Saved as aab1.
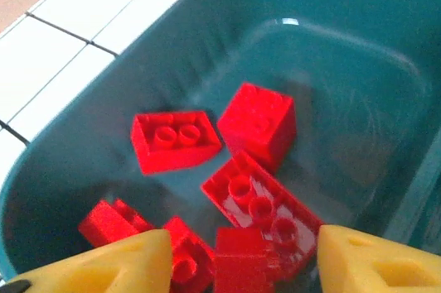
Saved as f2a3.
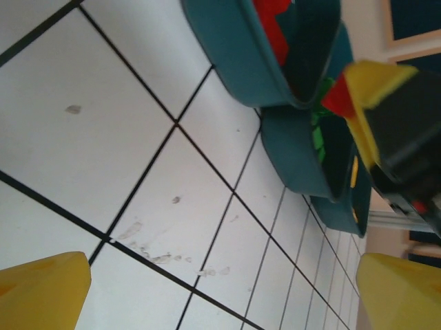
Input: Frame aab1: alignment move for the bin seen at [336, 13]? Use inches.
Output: Right 2.6 in / up 1.6 in.
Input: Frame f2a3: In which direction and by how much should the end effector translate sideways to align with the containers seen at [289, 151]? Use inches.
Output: Right 3.0 in.
